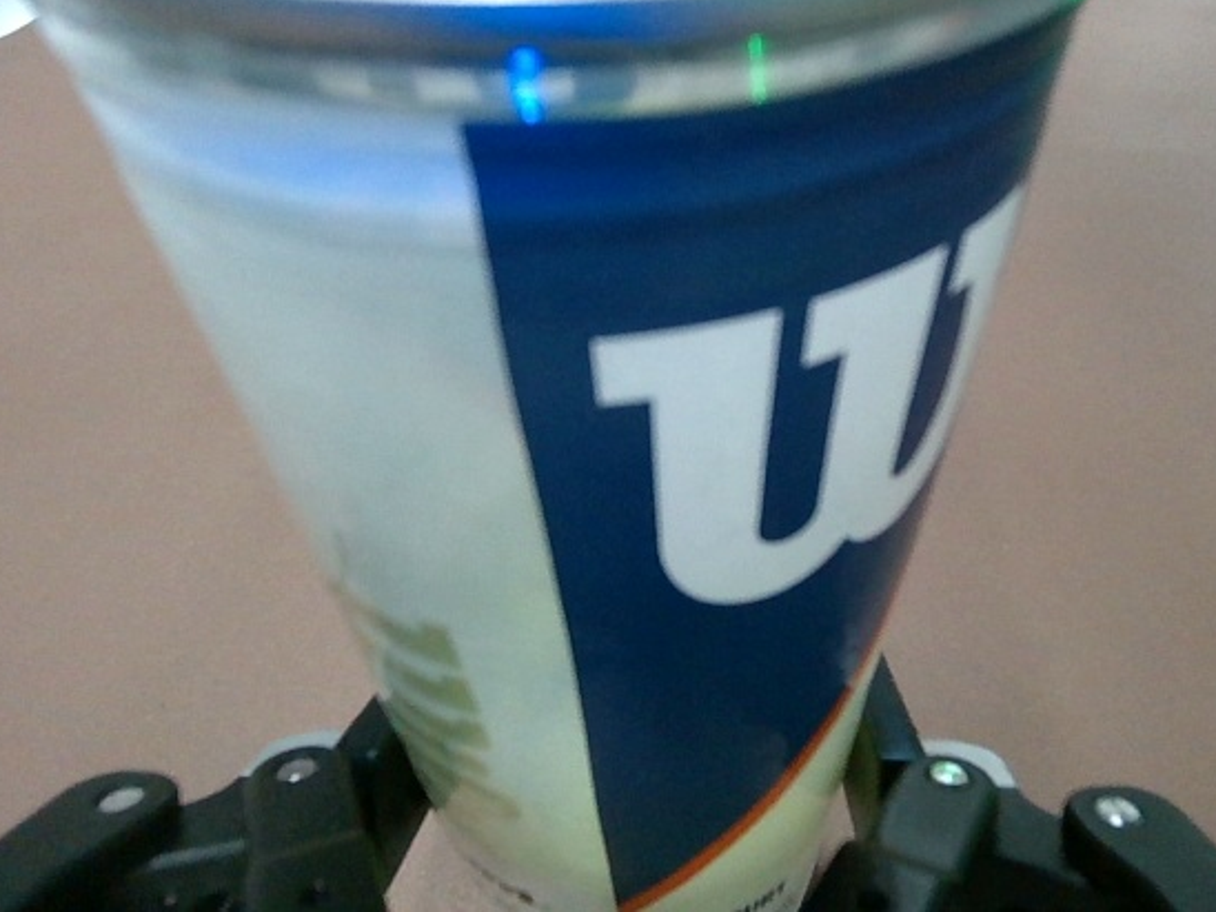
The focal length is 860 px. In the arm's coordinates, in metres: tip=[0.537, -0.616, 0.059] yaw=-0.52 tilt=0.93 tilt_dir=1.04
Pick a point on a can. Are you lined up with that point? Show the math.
Can: at (649, 402)
Spot straight below the gripper: (659, 841)
Offset right in the image ≈ 0.007 m
Offset up in the image ≈ -0.042 m (measured in the arm's xy plane; from this camera angle, the point appears above the landing spot)
Image right, in the arm's axes = (cos(yaw), sin(yaw)) = (cos(-0.52), sin(-0.52)) = (0.868, -0.497)
Image up, in the arm's axes = (-sin(yaw), cos(yaw)) = (0.497, 0.868)
Move = offset right * image right + offset up * image up = 0.007 * (0.868, -0.497) + (-0.042) * (0.497, 0.868) = (-0.015, -0.040) m
Target = tip + move = (0.537, -0.616) + (-0.015, -0.040) = (0.522, -0.656) m
Distance to move = sqrt((-0.015)^2 + (-0.040)^2) = 0.043 m
Lined up (within 0.02 m)? 0.043 >= 0.02, so no
